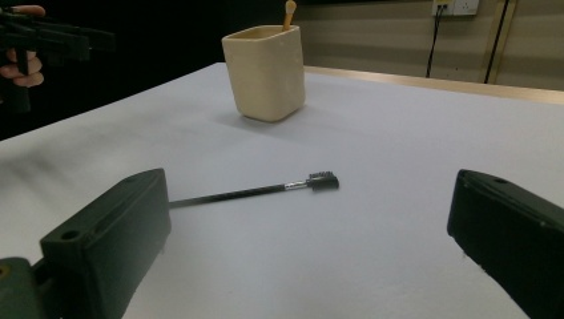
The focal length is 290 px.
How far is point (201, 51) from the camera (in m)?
1.064
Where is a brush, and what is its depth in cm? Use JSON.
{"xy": [322, 181], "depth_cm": 27.1}
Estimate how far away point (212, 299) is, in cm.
18.8
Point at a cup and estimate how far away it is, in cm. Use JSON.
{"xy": [264, 55], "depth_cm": 33.9}
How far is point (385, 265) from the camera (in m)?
0.192
